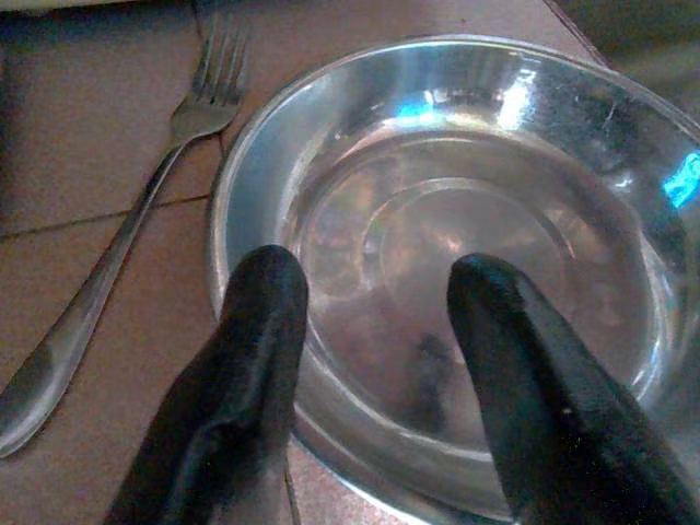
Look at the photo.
The distance from the camera to pixel column 643, row 207 is 16 centimeters.
The distance between the lens and the fork at column 131, row 219 is 15 centimeters.
The direct distance between pixel column 123, row 452 and the fork at column 131, row 219 works out to 8 centimeters.
Pixel column 408, row 400 sits 13 centimeters from the camera.
